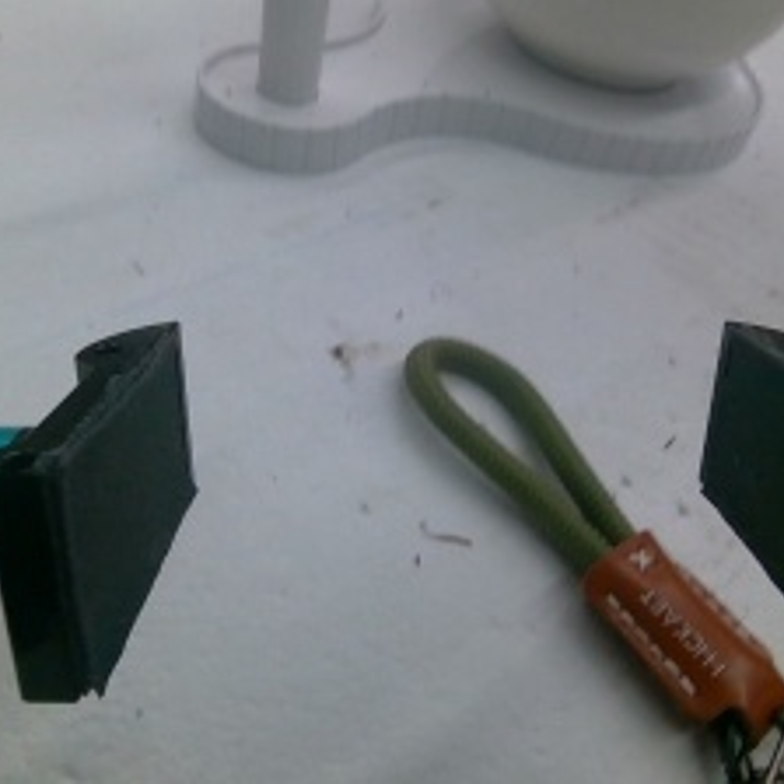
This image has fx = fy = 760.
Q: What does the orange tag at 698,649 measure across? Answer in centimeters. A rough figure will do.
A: Approximately 2 centimeters
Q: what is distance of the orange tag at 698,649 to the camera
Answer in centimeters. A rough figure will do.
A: Approximately 14 centimeters
